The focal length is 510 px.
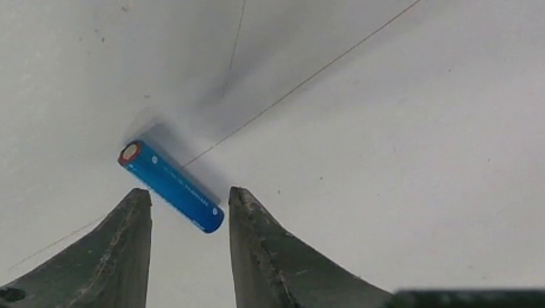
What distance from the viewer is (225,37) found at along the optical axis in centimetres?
14.8

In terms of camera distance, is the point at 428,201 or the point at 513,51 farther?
the point at 428,201

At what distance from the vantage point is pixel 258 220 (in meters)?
0.112

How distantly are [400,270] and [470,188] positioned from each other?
0.048 meters

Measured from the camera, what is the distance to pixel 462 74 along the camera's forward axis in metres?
0.178

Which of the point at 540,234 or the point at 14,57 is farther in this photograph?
the point at 540,234

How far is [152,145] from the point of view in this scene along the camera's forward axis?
0.537ft

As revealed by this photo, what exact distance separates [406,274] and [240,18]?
145 mm

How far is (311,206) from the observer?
198 mm

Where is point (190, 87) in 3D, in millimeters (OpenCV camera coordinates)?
(-25, -20, 155)

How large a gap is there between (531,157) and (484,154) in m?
0.021

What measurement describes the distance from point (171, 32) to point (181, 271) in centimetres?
10.1

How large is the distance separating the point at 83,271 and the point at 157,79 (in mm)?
82

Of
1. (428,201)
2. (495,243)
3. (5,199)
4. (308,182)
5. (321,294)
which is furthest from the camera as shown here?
(495,243)

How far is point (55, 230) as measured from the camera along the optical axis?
0.175 meters

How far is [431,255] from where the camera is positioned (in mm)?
233

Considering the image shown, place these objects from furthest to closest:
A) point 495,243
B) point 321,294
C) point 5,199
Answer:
point 495,243
point 5,199
point 321,294

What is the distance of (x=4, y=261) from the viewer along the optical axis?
17.7cm

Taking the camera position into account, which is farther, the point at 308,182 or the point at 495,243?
the point at 495,243

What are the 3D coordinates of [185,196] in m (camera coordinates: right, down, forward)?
(-0.030, 0.014, 0.170)

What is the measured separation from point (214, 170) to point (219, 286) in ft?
0.201

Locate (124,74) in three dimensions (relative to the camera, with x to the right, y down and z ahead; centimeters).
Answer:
(-4.4, -2.4, 14.7)

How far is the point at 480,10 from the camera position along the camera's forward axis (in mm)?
166
